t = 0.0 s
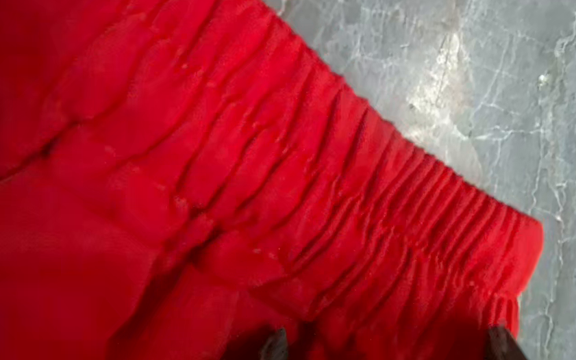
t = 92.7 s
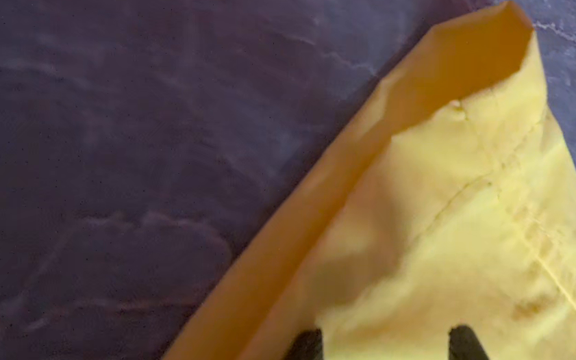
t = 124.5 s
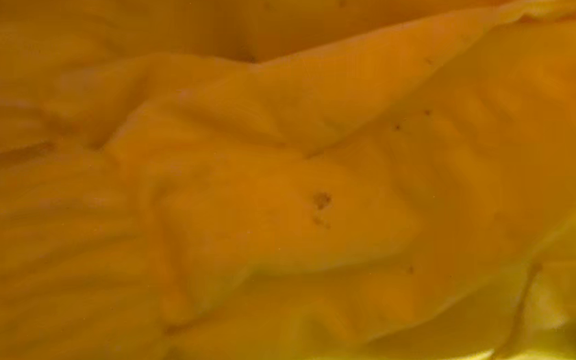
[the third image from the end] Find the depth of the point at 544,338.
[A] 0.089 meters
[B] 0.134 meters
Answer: B
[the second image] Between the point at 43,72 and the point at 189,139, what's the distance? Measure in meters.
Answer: 0.024 meters
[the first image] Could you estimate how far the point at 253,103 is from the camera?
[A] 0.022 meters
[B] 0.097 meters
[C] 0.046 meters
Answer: B
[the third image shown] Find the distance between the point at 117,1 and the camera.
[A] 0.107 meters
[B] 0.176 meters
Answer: A
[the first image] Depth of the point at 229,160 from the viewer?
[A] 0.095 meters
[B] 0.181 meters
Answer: A
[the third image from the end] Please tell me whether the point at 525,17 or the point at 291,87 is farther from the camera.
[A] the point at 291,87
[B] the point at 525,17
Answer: B
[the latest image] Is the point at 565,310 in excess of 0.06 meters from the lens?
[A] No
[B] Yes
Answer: B
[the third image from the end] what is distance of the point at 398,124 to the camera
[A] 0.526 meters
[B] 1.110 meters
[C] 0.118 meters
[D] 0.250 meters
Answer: C
